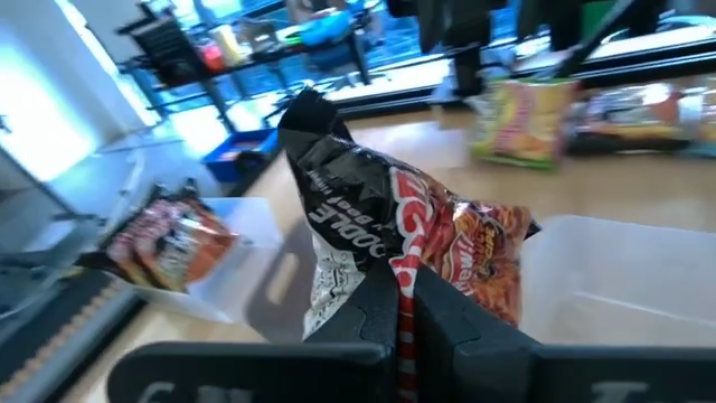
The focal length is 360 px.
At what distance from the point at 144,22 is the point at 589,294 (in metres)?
2.635

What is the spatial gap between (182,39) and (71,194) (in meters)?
2.712

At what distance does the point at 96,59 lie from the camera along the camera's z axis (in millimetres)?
4115

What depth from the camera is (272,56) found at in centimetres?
212.0

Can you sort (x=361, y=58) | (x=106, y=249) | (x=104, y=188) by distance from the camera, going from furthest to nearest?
(x=104, y=188) > (x=361, y=58) > (x=106, y=249)

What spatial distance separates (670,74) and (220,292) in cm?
66.4

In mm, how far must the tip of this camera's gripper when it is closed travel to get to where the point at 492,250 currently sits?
46

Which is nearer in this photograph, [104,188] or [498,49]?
[498,49]

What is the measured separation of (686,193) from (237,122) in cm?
378.6

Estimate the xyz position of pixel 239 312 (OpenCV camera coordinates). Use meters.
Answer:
(-0.143, 0.126, 0.425)

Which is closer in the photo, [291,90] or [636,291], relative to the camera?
[636,291]

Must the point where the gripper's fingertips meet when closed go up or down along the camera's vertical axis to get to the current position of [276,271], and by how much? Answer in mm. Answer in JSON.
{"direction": "down", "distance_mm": 44}

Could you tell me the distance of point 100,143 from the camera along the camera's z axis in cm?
427.8

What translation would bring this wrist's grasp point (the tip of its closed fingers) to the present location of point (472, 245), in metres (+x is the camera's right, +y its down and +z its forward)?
(0.029, -0.005, 0.018)

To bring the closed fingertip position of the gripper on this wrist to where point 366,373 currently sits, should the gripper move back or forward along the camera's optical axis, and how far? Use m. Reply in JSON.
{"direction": "back", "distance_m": 0.074}

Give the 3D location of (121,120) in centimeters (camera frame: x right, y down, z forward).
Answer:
(-296.1, -105.1, 443.0)

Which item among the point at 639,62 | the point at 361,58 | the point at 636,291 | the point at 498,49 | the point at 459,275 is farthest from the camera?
the point at 361,58

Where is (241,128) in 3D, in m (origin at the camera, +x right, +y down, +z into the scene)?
(-1.184, -0.762, 3.564)

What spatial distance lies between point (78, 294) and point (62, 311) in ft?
0.378

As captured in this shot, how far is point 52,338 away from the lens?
1.859 metres

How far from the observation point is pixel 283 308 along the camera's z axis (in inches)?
13.71

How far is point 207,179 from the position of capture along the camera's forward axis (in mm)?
2993

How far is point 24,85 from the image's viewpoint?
3.591m

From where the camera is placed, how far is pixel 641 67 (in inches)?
20.50

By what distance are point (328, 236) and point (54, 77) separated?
510.1cm

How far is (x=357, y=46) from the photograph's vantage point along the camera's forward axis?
2258 mm

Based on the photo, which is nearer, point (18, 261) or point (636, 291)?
point (636, 291)
